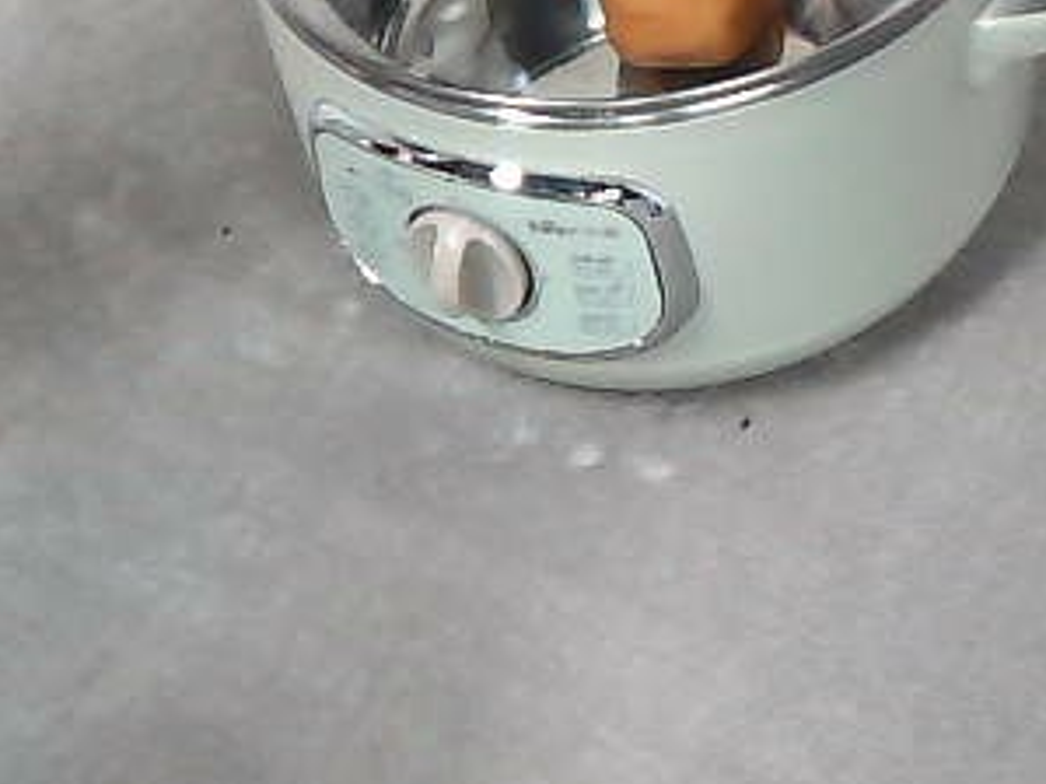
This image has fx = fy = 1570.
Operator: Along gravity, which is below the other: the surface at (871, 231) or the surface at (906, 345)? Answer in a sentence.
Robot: It's the surface at (906, 345).
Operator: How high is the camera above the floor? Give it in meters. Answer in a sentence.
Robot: The camera is at 0.43 m.
